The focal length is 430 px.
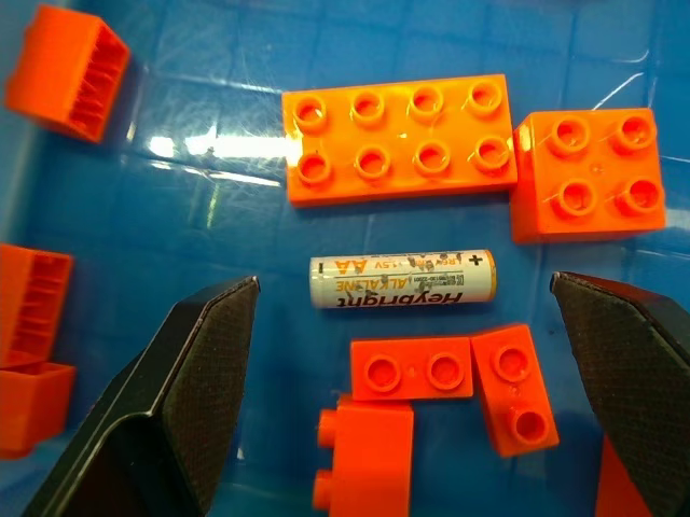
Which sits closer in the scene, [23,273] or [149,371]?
[149,371]

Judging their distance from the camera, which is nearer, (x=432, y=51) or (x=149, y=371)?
(x=149, y=371)

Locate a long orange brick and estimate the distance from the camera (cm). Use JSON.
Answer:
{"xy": [398, 139], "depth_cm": 11.4}

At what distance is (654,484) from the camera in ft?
0.224

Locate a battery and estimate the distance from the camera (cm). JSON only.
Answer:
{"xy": [402, 280], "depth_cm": 10.5}

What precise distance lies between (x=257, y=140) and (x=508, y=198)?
0.246 ft

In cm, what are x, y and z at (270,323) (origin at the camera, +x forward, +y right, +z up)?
(11.9, -1.9, -1.8)

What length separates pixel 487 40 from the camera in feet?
0.421

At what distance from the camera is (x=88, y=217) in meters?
0.124

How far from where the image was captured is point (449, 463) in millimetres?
113

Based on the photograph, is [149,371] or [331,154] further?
[331,154]

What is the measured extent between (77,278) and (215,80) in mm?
72

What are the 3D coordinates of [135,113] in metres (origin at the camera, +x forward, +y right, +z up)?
(0.129, -0.062, 0.044)

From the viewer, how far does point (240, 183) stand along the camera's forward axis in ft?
0.410

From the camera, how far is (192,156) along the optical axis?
12.7cm

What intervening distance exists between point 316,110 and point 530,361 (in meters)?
0.086

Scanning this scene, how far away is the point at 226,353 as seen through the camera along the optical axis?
0.081 meters

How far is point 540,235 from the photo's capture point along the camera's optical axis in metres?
0.108
